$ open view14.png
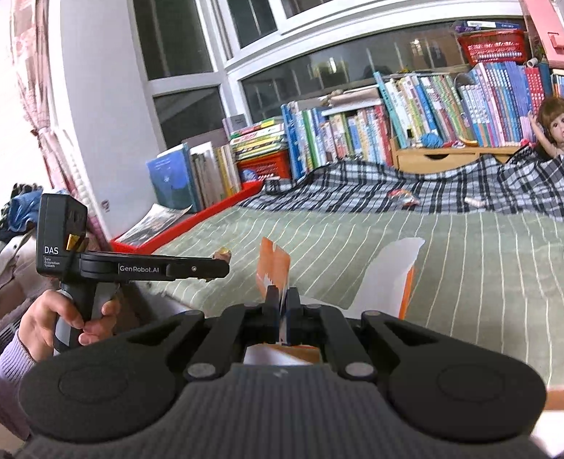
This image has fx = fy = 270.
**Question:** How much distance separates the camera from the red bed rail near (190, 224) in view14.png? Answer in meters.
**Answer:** 0.732 m

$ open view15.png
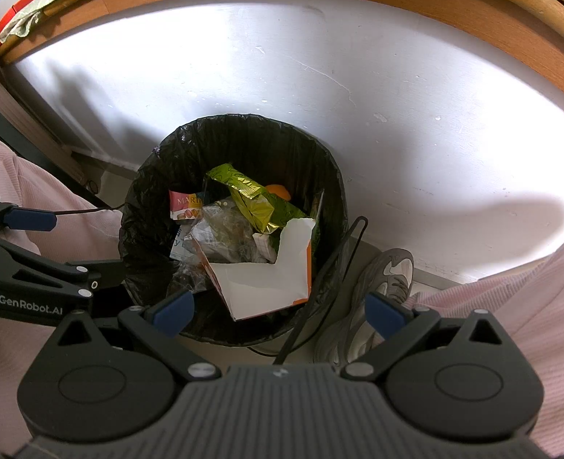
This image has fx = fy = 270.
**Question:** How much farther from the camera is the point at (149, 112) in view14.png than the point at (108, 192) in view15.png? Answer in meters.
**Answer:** 0.145 m

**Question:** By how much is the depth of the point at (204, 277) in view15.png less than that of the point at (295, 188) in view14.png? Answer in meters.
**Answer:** 0.570 m

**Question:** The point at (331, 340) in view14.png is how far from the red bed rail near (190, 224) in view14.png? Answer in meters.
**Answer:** 0.716 m

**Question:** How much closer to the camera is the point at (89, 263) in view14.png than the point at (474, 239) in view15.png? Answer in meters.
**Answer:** 0.152 m

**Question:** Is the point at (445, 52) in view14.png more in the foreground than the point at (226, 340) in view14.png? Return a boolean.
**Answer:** false

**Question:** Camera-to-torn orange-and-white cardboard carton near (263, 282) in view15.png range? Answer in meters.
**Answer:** 0.256 m

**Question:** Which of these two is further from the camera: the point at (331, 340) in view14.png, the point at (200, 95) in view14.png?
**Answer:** the point at (200, 95) in view14.png

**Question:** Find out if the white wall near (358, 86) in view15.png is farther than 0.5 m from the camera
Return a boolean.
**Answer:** false

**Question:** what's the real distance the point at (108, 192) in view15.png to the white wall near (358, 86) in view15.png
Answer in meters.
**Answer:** 0.810 m

